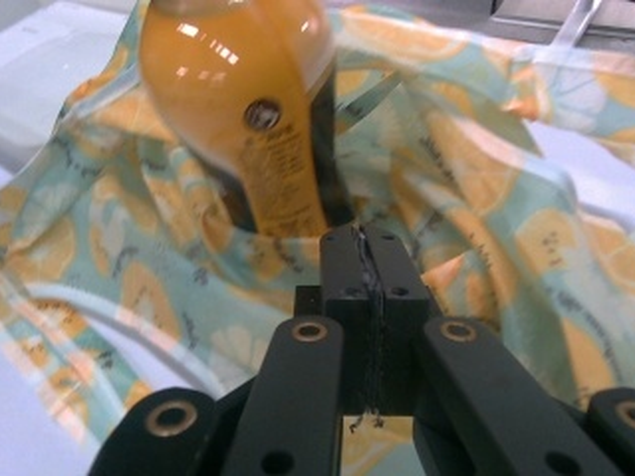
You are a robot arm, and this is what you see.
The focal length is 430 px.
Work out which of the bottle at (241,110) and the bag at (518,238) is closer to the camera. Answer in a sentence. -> Of the bottle at (241,110) and the bag at (518,238), the shallower in depth is the bottle.
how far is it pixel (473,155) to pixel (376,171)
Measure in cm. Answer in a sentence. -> Pixel (473,155) and pixel (376,171) sit about 6.1 centimetres from each other.
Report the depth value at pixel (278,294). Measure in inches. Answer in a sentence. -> Seen from the camera, pixel (278,294) lies at a depth of 6.9 inches.
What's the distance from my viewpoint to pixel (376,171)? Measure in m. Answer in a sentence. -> Pixel (376,171) appears at a camera distance of 0.220 metres.
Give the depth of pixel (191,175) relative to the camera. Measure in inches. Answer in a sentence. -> The camera sees pixel (191,175) at a depth of 7.9 inches.
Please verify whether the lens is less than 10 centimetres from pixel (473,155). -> No
